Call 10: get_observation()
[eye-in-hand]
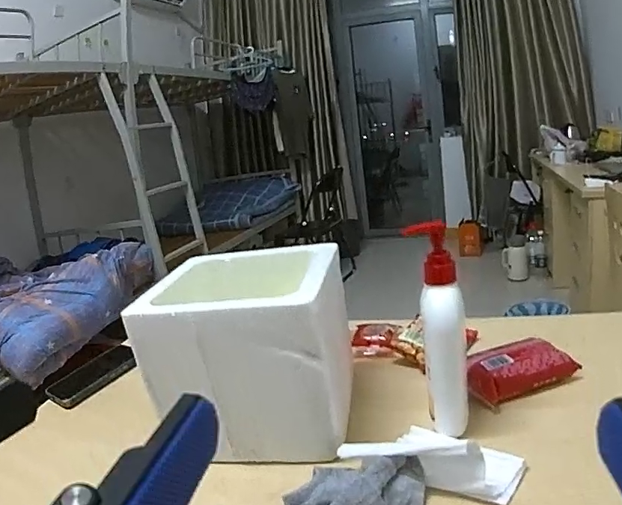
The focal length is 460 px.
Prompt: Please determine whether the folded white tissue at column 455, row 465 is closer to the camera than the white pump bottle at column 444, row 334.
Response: Yes.

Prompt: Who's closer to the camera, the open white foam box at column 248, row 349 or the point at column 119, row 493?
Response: The point at column 119, row 493.

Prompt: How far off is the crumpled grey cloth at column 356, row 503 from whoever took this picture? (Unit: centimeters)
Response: 29.1 cm.

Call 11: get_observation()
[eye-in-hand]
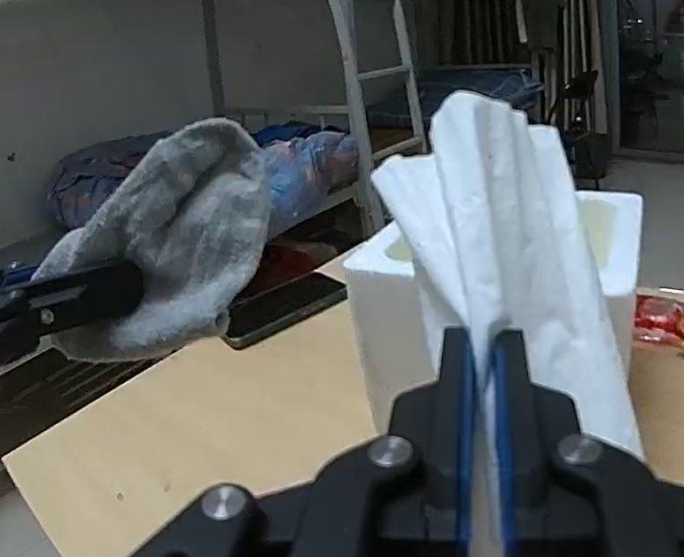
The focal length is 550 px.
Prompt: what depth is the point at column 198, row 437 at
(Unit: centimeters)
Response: 45.3 cm.

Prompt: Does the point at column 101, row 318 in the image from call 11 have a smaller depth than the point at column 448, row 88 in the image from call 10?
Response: Yes.

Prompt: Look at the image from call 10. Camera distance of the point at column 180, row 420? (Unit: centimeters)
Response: 9.9 cm.

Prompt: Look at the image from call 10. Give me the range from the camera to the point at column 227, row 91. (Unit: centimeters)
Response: 336.2 cm.

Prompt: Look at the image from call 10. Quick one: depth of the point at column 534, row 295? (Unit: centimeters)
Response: 236.0 cm.

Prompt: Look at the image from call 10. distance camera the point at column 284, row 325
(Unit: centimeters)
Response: 35.0 cm.

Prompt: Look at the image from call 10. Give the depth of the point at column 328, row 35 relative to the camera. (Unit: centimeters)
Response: 359.4 cm.

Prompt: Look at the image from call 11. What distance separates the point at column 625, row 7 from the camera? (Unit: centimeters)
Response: 301.1 cm.

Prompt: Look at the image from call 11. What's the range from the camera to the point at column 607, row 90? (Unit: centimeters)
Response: 328.0 cm.

